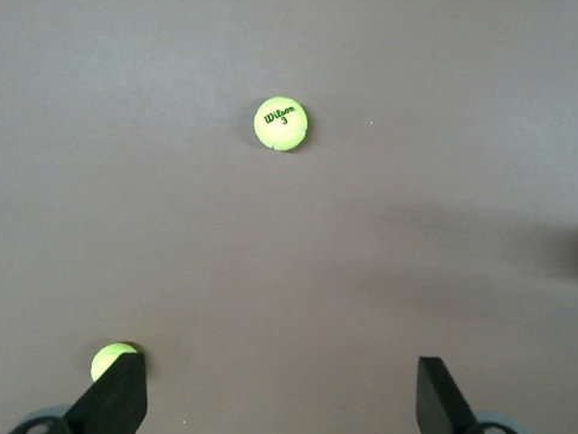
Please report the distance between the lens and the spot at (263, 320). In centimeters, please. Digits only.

68.9

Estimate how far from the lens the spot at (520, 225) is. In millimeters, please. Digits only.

643

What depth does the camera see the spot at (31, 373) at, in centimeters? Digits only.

72.6

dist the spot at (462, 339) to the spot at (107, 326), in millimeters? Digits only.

530

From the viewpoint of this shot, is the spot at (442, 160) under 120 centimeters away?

Yes.

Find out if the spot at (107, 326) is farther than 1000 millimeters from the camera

No.

